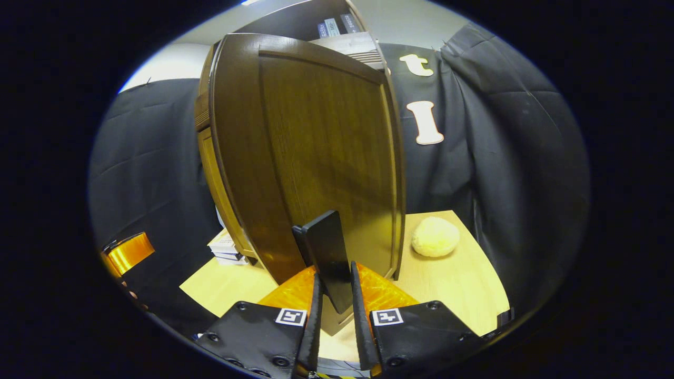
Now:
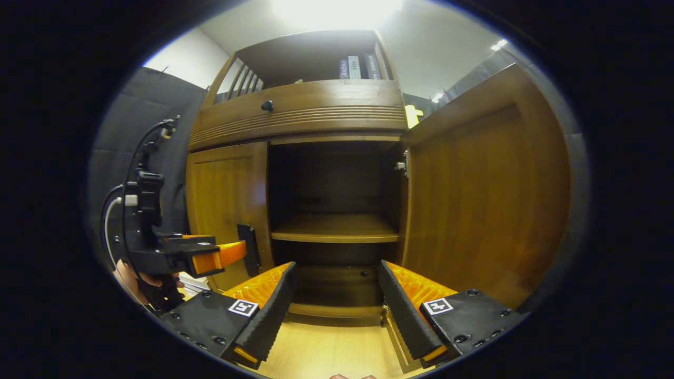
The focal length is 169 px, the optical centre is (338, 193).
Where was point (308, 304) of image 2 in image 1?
hidden
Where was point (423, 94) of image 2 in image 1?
[425, 45]
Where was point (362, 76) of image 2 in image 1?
[341, 33]
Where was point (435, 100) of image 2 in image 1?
[437, 49]
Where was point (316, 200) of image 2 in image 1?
hidden
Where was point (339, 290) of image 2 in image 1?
hidden
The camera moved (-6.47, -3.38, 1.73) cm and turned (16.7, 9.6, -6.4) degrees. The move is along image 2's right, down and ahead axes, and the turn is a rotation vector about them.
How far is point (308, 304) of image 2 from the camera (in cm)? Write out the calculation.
Match in image 1: hidden, so can't triangulate
Estimated depth ~ 42.0 cm
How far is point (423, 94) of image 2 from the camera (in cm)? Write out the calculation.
Match in image 1: (425, 45)
Lens distortion: too large to triangulate
Estimated depth ~ 103.3 cm
